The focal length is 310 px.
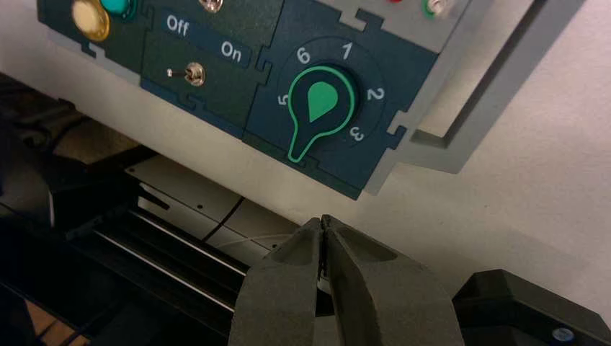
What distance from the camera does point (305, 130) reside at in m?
0.195

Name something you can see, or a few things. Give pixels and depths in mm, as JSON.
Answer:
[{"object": "knob", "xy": [322, 104], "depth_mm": 184}]

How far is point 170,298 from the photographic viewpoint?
0.333 meters

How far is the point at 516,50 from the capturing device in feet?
0.526

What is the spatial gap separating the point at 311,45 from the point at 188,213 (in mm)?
397

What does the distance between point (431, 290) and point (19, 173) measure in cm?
41.8

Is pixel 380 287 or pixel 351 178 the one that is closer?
pixel 380 287

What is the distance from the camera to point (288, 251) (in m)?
0.095

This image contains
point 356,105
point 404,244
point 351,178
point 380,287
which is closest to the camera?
point 380,287

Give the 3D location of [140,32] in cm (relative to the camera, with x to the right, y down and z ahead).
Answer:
(-12.5, -10.6, 23.1)

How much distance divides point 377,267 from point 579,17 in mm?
250

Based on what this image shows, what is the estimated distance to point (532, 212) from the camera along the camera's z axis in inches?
10.64

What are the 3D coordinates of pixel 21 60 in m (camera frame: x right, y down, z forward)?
(-0.372, -0.145, 0.400)

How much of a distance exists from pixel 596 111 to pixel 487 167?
81mm

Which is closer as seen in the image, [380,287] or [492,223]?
[380,287]

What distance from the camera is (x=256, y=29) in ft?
0.662

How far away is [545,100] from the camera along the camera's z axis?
0.235 meters

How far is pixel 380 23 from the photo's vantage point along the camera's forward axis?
0.177 m
